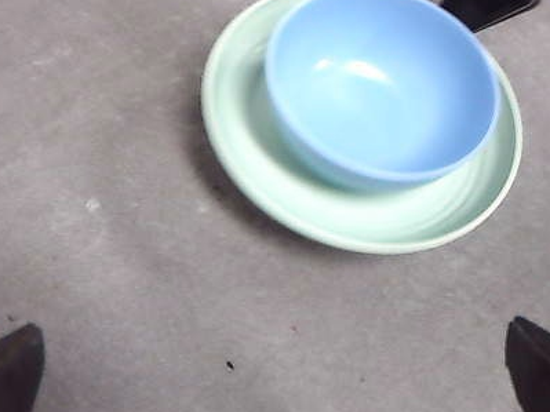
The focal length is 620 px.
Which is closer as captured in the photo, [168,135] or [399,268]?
[399,268]

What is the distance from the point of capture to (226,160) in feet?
1.211

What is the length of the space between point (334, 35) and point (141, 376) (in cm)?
25.2

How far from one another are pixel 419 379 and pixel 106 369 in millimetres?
174

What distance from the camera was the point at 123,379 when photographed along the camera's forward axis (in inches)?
13.35

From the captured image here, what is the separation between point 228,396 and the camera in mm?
341

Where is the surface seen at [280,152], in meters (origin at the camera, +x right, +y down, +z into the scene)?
(0.004, -0.034, 0.396)

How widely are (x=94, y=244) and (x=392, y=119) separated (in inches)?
8.50

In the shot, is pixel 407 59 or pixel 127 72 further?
pixel 127 72

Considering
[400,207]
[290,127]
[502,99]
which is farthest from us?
[502,99]

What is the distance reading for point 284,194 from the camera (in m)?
0.384

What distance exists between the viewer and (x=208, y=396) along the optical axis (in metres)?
0.340

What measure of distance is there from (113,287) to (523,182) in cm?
29.4

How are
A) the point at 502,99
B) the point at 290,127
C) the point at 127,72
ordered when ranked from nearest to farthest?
the point at 290,127
the point at 502,99
the point at 127,72

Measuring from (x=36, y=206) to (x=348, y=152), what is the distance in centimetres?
20.4

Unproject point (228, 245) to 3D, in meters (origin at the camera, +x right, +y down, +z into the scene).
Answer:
(-0.029, 0.025, 0.393)

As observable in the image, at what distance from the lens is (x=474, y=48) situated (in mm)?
408

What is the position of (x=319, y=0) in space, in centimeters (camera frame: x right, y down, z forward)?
(2.9, -13.4, 40.3)

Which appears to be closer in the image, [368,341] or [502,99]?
[368,341]

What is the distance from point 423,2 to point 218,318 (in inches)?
9.61

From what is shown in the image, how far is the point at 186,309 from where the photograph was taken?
366 mm

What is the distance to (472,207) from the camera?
392 millimetres

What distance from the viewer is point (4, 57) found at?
1.525 feet
